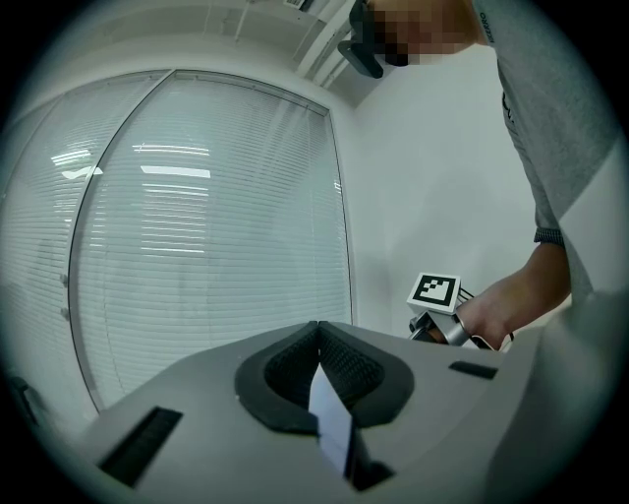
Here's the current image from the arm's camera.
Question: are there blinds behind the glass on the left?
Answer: yes, there are horizontal blinds behind the glass.

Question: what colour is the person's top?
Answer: the person's top is grey.

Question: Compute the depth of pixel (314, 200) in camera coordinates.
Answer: 66.1 cm

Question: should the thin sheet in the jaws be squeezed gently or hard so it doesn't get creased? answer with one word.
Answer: gently

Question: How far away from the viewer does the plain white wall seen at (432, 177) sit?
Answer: 56.7 cm

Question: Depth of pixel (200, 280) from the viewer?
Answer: 37.2 cm

